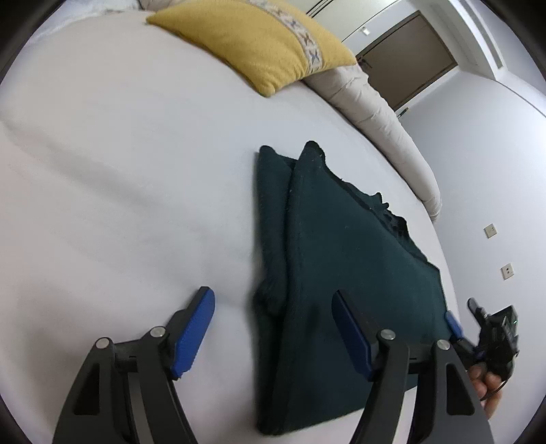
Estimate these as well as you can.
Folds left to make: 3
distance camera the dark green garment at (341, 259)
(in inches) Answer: Approximately 6.6 in.
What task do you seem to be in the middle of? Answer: Folding a garment on a bed
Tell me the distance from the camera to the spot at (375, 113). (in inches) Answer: Approximately 21.2 in.
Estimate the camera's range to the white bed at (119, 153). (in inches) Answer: Approximately 4.0 in.
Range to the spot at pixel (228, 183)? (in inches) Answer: Approximately 5.9 in.
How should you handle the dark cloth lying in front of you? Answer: Pinch it gently by an edge and move it slowly so the folds stay neat.
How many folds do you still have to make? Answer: You still have 3 folds to make.
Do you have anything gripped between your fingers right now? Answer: No, your fingers are spread open and nothing appears to be gripped between them.
